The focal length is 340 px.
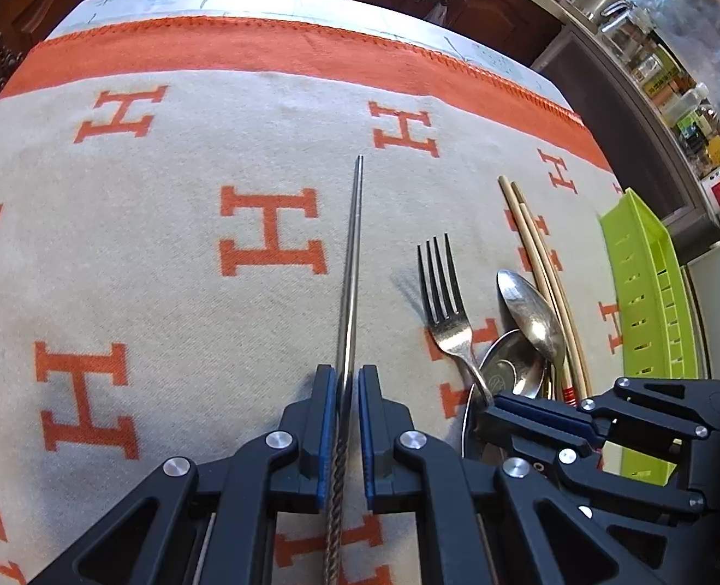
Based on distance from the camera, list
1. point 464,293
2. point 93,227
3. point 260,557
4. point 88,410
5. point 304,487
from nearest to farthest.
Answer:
point 260,557, point 304,487, point 88,410, point 93,227, point 464,293

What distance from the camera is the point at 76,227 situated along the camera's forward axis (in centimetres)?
10.8

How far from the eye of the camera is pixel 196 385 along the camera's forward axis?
0.111 meters

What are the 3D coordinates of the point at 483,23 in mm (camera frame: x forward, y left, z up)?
(617, -330, 692)

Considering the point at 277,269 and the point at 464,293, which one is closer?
the point at 277,269

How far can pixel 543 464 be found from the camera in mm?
103

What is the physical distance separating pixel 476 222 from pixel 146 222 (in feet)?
0.580

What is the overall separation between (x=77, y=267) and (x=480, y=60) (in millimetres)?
426

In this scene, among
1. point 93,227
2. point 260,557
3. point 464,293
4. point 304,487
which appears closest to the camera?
point 260,557

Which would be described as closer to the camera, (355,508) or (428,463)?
(428,463)

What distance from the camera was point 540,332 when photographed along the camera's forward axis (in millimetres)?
167

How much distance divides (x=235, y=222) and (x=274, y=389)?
7.3cm

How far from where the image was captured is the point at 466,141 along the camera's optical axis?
0.218 metres

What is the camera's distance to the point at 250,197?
143 mm

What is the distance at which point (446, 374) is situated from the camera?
0.149 m

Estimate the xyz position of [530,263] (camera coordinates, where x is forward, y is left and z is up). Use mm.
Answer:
(199, -111, 18)

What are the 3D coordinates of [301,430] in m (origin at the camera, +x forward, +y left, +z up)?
(0.086, 0.016, -0.038)

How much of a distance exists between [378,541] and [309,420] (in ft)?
0.251

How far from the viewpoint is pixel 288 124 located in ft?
0.545

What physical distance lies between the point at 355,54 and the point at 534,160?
0.576ft

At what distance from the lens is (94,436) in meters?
0.088

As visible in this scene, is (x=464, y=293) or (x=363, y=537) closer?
(x=363, y=537)

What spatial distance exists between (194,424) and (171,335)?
0.035m
